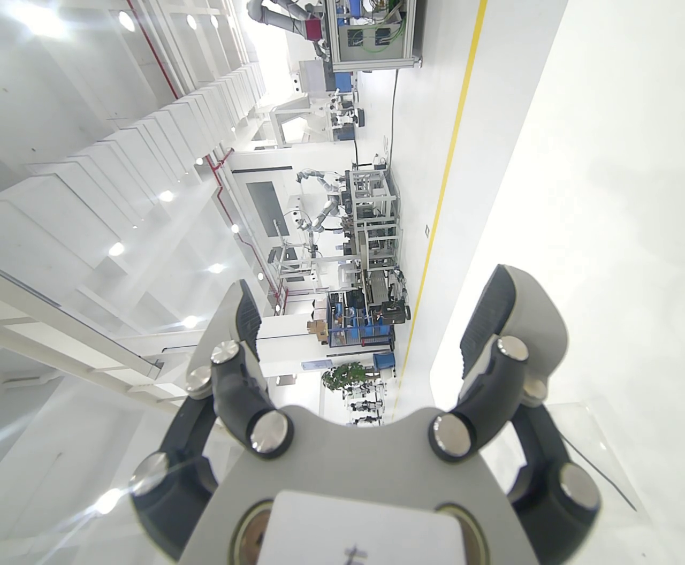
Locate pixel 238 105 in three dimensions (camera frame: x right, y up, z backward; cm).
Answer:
(-262.9, 334.0, -501.1)

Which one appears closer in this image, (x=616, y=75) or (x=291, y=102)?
(x=616, y=75)

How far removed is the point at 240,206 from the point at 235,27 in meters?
3.742

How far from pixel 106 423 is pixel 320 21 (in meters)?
6.570

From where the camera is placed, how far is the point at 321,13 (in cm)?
236.6

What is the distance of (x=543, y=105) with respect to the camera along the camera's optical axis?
260 mm

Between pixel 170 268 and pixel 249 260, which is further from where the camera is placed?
pixel 249 260

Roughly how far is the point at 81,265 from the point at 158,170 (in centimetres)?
160.2

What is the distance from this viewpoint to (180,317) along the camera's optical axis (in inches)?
194.53

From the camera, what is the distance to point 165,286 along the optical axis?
180.33 inches

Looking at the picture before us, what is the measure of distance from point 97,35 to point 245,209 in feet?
12.289

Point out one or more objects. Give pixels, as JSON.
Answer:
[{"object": "clear sheet", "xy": [593, 427]}]

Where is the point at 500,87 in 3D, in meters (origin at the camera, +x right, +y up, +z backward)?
(0.786, 1.015, -1.368)

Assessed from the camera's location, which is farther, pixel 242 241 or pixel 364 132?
pixel 242 241

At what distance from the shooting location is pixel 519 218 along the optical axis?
0.314 m

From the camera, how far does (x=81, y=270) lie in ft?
9.577

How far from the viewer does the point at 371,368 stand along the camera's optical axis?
5.744 meters

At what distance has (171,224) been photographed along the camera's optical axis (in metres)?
4.313
